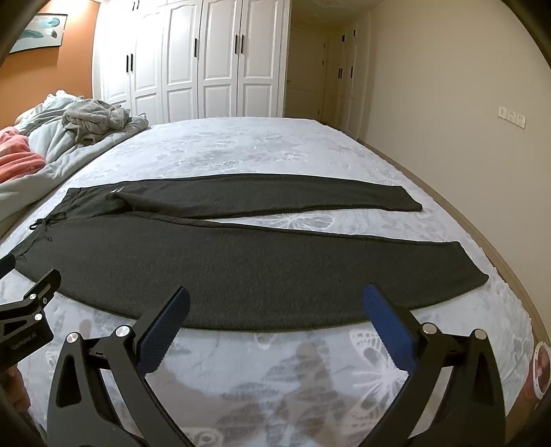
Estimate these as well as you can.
the surface at column 203, row 112 to the surface at column 244, row 171 dist (centimeters) ... 192.0
viewer distance to the surface at column 203, row 191 (centimeters) ... 42.0
depth diff the surface at column 391, row 206 - the surface at column 224, row 384 (centimeters) ... 26.0
true distance the surface at column 391, row 206 to the surface at column 312, row 239 (centimeters) ... 22.1
the surface at column 312, row 239 camera distance (centimeters) ... 30.3
the surface at column 203, row 112 depth value (centimeters) ... 196.1
nearer item, the surface at column 234, row 304 vs the surface at column 244, row 171 ... surface at column 234, row 304
